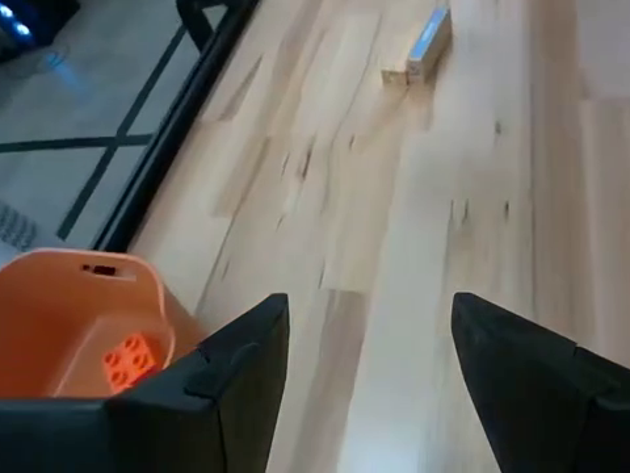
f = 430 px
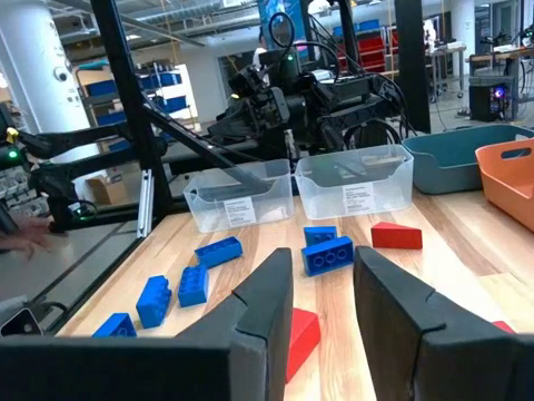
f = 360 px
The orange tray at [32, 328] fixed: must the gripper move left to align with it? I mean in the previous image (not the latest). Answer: Yes
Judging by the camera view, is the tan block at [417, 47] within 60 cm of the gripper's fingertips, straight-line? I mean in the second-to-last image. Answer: Yes
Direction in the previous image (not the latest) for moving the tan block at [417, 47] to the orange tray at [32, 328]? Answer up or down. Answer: Down
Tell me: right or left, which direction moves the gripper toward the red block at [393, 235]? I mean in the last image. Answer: Right
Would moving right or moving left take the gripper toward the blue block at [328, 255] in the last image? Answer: Right
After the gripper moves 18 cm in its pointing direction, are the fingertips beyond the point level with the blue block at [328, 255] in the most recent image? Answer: No
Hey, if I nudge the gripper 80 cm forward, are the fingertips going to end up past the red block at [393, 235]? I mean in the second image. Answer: Yes
